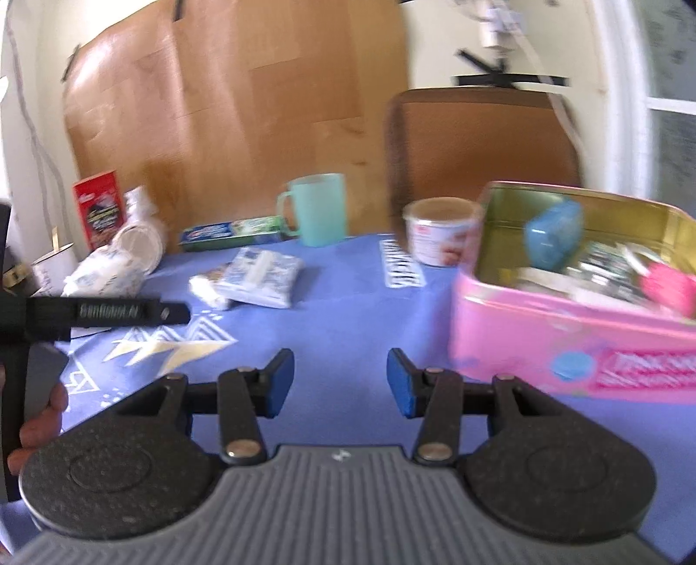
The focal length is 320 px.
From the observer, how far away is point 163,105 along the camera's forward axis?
0.51 metres

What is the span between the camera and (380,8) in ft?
1.31

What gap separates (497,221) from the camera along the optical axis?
411mm

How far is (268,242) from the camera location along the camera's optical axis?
0.53m

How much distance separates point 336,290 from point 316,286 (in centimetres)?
2.9

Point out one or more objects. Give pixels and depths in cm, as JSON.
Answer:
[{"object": "teal mug", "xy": [319, 208], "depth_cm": 46.9}, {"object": "toothpaste box", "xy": [232, 233], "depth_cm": 53.7}, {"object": "small round tub", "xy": [440, 229], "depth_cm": 33.1}, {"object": "cotton-swab bag", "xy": [256, 275], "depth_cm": 33.1}, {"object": "blue case", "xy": [553, 236], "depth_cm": 28.2}, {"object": "pink biscuit tin", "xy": [573, 343], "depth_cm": 14.3}]

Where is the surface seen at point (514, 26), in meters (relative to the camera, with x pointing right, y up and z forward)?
(0.276, 0.395, 0.333)

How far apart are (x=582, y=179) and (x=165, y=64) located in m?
0.83

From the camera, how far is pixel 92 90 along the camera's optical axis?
1.547ft

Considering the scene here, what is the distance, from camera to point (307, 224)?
482 millimetres

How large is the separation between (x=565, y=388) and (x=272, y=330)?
0.23m

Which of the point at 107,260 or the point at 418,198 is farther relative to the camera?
the point at 418,198

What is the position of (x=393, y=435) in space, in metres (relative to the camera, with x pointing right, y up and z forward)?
(0.030, -0.086, 0.162)

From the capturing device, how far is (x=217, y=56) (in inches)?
18.06

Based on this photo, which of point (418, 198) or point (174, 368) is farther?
point (418, 198)

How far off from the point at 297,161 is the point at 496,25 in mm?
419

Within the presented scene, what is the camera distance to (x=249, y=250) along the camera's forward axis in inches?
14.67
